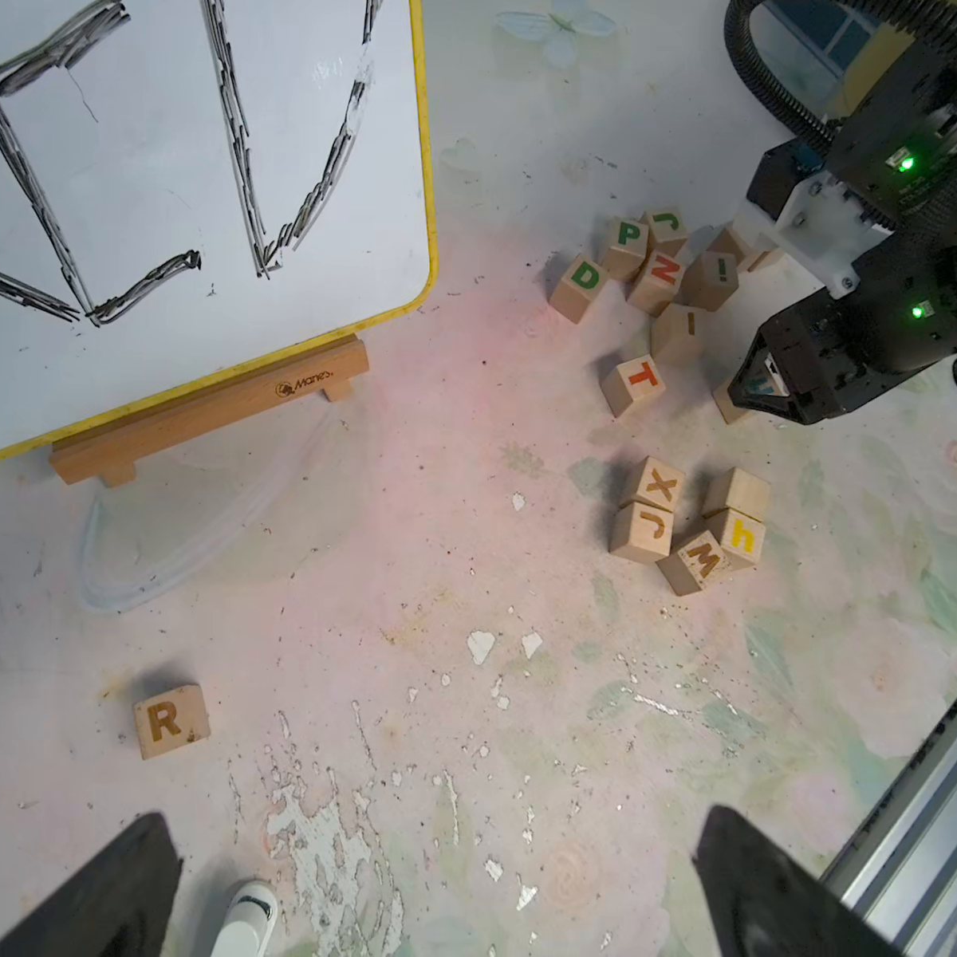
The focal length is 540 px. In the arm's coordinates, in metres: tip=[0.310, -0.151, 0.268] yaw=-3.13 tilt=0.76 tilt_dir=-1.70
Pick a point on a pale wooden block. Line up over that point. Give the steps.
Pale wooden block: pixel (636, 383)
Where the gripper would land: (385, 717)
Error right in the image ≈ 0.174 m
Error up in the image ≈ 0.210 m
Image right, in the arm's axes = (cos(yaw), sin(yaw)) = (cos(-3.13), sin(-3.13)) = (-1.000, -0.012)
Image up, in the arm's axes = (-sin(yaw), cos(yaw)) = (0.012, -1.000)
Move = error right × image right + error up × image up = 0.174 × (-1.000, -0.012) + 0.210 × (0.012, -1.000) = (-0.171, -0.212) m
Target = tip + move = (0.310, -0.151) + (-0.171, -0.212) = (0.139, -0.363) m
Length of the move = √((-0.171)² + (-0.212)²) = 0.272 m
Lined up already (within 0.02 m)? 0.272 ≥ 0.02, so no
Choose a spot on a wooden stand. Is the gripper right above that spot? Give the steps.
Wooden stand: pixel (104, 453)
Where the gripper would land: (385, 717)
Error right in the image ≈ -0.165 m
Error up in the image ≈ 0.140 m
Image right, in the arm's axes = (cos(yaw), sin(yaw)) = (cos(-3.13), sin(-3.13)) = (-1.000, -0.012)
Image up, in the arm's axes = (-sin(yaw), cos(yaw)) = (0.012, -1.000)
Move = error right × image right + error up × image up = -0.165 × (-1.000, -0.012) + 0.140 × (0.012, -1.000) = (0.167, -0.138) m
Target = tip + move = (0.310, -0.151) + (0.167, -0.138) = (0.477, -0.289) m
Length of the move = √(0.167² + (-0.138)²) = 0.217 m
Lined up (within 0.02 m)? 0.217 ≥ 0.02, so no
